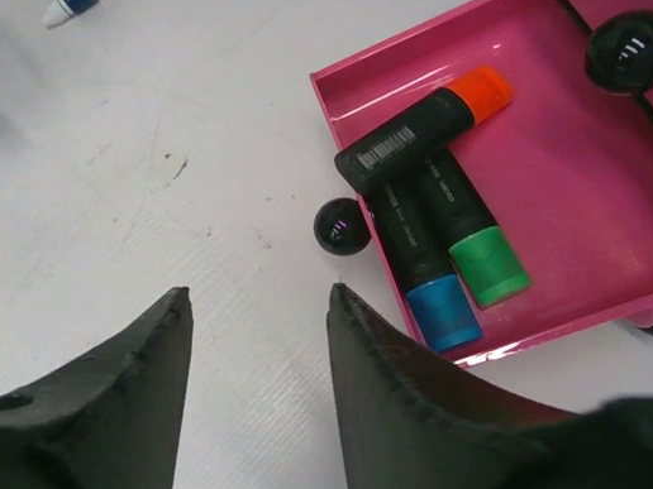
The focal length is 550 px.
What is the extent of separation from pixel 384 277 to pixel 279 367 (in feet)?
0.283

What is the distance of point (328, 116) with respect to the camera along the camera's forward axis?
0.295m

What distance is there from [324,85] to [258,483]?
0.230 metres

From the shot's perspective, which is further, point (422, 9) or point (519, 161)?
point (422, 9)

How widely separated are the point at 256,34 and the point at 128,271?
20.9 cm

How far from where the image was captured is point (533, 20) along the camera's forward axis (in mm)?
301

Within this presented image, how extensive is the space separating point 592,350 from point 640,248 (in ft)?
0.276

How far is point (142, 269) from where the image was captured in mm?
364

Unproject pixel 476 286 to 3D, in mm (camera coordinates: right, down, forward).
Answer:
(70, 20, 268)

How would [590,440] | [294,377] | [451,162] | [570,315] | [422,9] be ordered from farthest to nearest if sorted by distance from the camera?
[422,9]
[294,377]
[451,162]
[570,315]
[590,440]

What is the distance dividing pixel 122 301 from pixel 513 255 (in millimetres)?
244

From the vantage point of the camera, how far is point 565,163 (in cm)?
28.6

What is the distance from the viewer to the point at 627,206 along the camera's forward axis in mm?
273

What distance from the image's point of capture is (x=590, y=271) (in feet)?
0.881

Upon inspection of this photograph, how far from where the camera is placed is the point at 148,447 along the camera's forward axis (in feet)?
0.303

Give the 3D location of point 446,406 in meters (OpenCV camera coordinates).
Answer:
(0.015, 0.021, 0.072)

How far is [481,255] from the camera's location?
26.9 cm

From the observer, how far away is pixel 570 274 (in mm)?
269

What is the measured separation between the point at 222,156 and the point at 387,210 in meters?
0.154

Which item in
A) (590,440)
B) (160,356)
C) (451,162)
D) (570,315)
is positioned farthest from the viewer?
(451,162)

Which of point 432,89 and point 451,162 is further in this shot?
point 432,89

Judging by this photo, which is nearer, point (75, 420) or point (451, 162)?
point (75, 420)

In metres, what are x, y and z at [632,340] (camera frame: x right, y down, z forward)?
(0.170, 0.054, 0.328)
